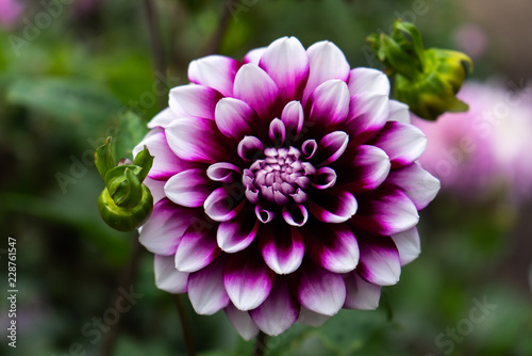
max dimension of the green flower bud at pixel column 421, row 71: 0.043 metres
camera-to-pink flower center florets at pixel column 278, row 177 distance: 0.313 metres
closer: the dahlia flower at pixel column 283, row 187 or the green leaf at pixel column 65, row 99: The dahlia flower
the dahlia flower at pixel column 283, row 187 - width: 0.099 metres
camera depth of the purple and white petal at pixel column 385, row 212: 0.305 metres
the purple and white petal at pixel column 385, row 212_width: 0.020 metres
the pink flower center florets at pixel column 278, row 177_width: 0.025 metres
